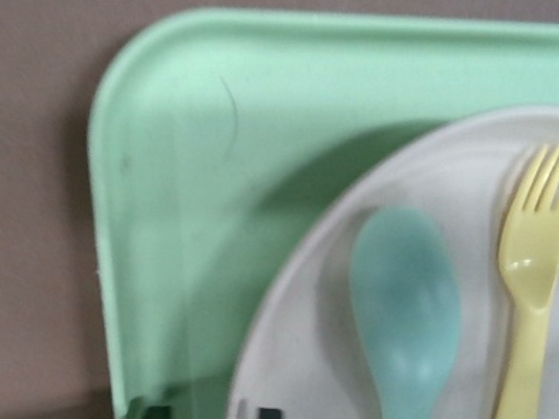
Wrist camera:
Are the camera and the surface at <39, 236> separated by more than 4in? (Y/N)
Y
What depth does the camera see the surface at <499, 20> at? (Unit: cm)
Somewhere near 18.4cm.
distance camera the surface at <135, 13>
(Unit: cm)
Approximately 13.7cm.
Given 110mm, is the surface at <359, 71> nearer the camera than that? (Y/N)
N
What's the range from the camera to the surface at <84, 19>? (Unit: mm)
132mm or so.
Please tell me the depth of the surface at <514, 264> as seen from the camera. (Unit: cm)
Maybe 18.1cm.
